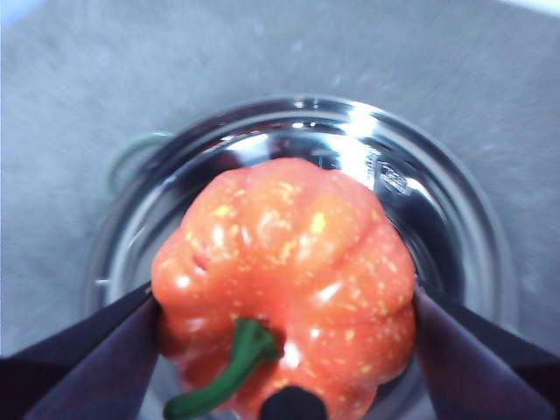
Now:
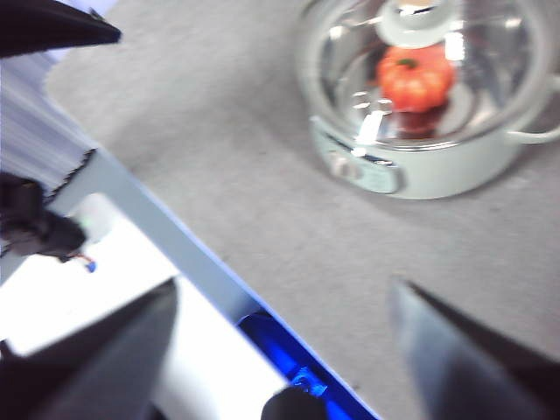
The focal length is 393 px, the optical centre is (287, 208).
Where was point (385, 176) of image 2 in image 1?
out of view
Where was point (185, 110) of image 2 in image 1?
out of view
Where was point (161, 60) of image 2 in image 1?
out of view
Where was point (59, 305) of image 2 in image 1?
out of view
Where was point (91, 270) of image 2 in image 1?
out of view
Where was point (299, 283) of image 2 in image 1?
out of view
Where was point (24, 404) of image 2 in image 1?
on the gripper
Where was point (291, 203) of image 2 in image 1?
out of view
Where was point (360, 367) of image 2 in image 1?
out of view
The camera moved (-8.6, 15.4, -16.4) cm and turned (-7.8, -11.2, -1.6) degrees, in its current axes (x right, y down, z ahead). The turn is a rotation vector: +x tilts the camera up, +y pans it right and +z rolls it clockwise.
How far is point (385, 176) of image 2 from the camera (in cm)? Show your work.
Same point in image 1: out of view, so can't triangulate
Depth by eye ≈ 39.4 cm
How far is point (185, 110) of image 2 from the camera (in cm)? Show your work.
Same point in image 1: out of view, so can't triangulate
Depth by eye ≈ 61.7 cm
